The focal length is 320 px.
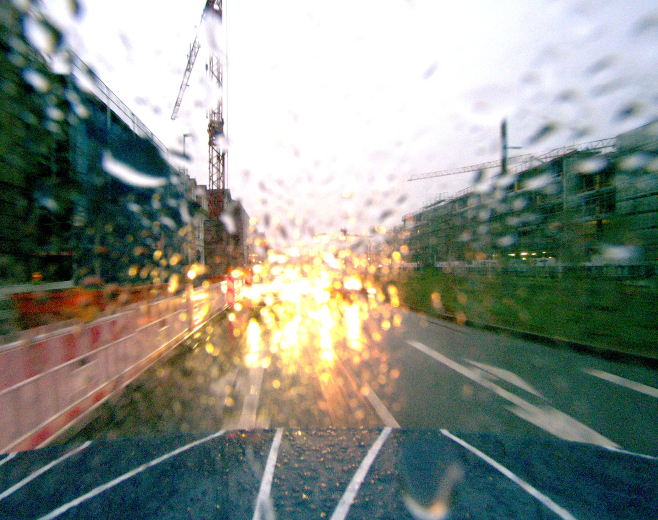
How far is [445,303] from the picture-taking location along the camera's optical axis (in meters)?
13.0

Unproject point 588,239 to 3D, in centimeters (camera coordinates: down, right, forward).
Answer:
(-324, 4099, 5925)

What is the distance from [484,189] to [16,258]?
8472 cm

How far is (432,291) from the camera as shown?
2060 centimetres

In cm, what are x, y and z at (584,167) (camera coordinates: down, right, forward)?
(-1412, 3837, 5647)

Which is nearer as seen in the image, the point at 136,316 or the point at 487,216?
the point at 136,316

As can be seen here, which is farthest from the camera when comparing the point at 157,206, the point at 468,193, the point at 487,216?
the point at 468,193

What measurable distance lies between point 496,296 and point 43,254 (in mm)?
21679

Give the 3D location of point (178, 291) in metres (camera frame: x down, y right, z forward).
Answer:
(1.80, -8.76, 17.09)

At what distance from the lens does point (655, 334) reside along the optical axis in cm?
825

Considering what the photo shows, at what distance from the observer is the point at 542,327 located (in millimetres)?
8173

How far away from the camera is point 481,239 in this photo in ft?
282

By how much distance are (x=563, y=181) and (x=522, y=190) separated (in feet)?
29.8

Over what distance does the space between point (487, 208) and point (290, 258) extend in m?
75.0

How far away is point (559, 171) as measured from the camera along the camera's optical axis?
66.7m

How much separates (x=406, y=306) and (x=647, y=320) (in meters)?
6.29

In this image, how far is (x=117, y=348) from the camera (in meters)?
3.48

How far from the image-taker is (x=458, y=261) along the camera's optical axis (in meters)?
84.6

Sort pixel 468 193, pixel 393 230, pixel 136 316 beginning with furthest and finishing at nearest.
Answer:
pixel 468 193
pixel 393 230
pixel 136 316

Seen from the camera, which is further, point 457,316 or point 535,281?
point 535,281

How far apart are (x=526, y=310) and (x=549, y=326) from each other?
3344mm

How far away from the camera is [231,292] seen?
11083 mm

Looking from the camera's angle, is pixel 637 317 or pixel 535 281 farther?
pixel 535 281
